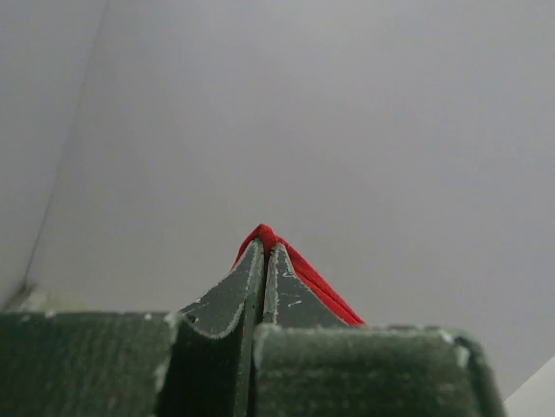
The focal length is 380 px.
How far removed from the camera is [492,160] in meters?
0.697

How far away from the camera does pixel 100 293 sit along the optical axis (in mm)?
815

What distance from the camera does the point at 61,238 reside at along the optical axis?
763 mm

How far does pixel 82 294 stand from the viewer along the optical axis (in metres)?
0.815

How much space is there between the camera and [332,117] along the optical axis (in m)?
0.665

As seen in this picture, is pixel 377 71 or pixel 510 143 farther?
pixel 510 143

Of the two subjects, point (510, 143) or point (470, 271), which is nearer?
point (510, 143)

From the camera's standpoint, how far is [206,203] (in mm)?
734

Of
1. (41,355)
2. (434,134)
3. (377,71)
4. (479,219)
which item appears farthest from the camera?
(479,219)

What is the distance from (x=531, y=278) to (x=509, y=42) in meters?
0.508

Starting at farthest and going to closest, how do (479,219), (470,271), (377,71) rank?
(470,271) > (479,219) > (377,71)

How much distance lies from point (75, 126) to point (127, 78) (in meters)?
0.133

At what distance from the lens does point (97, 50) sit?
0.620 metres

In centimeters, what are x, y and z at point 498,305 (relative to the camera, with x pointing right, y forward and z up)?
(50.6, 84.4, -22.1)

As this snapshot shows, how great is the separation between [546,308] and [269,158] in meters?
0.733

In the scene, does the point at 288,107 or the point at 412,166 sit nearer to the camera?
the point at 288,107

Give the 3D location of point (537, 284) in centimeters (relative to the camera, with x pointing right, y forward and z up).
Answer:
(58.1, 82.1, -17.1)

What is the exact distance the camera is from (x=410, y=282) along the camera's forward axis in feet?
2.677

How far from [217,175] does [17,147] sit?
0.312 meters

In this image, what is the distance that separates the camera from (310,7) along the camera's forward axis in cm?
59.1

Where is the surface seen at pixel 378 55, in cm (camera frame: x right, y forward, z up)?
(16.9, 61.9, 25.6)

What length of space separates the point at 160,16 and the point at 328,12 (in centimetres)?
27.0

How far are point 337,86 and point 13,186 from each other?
1.755 feet
